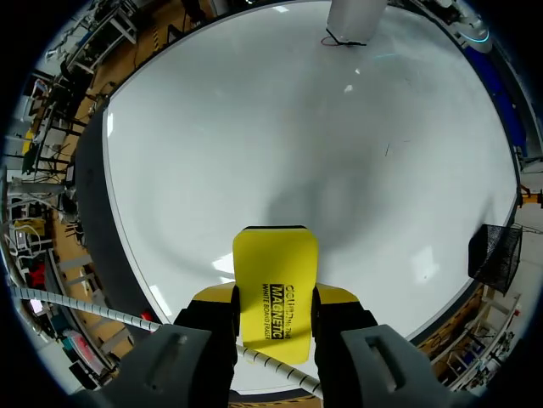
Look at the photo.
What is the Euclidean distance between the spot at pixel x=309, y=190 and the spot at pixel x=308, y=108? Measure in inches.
3.3 in.
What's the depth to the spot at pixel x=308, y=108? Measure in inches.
6.2 in.
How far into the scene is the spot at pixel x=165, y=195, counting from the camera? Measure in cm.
17.0 cm.
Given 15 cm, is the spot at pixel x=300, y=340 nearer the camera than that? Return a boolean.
True
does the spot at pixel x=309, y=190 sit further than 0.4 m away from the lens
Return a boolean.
False
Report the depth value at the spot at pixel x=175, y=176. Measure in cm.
16.9 cm.
